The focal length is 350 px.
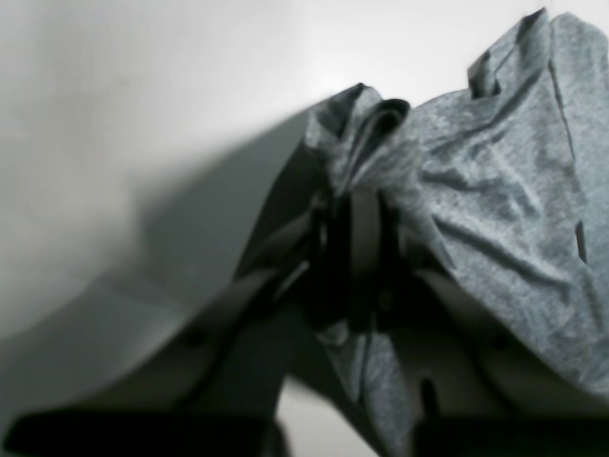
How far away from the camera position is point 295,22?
0.597 feet

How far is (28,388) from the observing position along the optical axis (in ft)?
0.449

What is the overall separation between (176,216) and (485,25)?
263mm

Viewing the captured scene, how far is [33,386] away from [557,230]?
36.0cm

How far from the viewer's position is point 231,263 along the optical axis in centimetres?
16.8

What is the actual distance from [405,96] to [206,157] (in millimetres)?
131

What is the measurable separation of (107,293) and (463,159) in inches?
8.59

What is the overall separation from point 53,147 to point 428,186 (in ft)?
0.630

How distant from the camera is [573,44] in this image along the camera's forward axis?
0.291 m

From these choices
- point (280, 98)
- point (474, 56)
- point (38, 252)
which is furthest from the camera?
point (474, 56)

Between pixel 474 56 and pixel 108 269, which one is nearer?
pixel 108 269

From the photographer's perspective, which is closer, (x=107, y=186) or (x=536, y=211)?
(x=107, y=186)

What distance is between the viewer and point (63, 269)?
0.141 metres

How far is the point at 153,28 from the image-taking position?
154mm

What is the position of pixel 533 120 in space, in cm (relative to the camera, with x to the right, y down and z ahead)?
(19.0, -8.9, 26.4)

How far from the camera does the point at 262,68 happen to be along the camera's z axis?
0.573 ft

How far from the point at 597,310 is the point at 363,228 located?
15.23 inches

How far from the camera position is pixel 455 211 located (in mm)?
230

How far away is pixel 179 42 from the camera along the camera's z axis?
15.8 centimetres

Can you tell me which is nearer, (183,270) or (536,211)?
(183,270)

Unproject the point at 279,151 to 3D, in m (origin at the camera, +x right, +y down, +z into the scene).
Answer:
(-0.012, -0.039, 0.179)

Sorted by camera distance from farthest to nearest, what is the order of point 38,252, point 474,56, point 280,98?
point 474,56 → point 280,98 → point 38,252

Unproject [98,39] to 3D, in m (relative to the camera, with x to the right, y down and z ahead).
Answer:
(-0.080, -0.074, 0.145)
